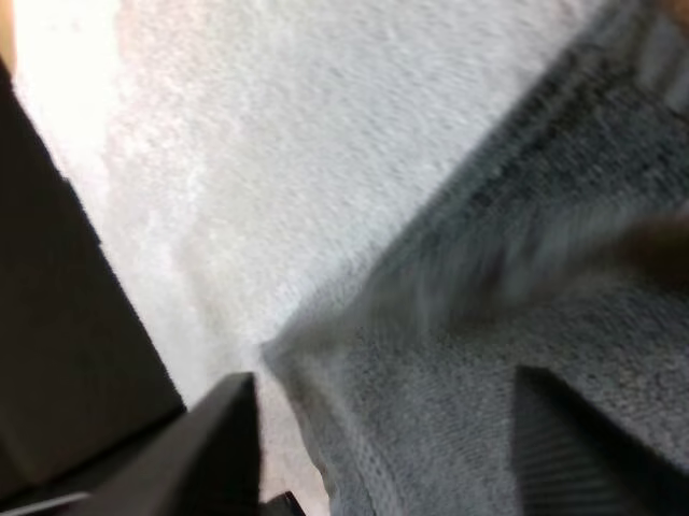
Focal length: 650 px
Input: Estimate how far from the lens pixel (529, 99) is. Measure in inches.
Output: 6.2 inches
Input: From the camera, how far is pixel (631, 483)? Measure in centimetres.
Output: 7.9 centimetres
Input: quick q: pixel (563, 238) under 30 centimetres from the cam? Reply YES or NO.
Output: YES
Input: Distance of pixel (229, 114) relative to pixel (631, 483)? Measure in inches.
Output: 9.6 inches
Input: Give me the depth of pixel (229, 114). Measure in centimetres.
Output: 28.6 centimetres
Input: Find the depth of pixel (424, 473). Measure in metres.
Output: 0.275 metres
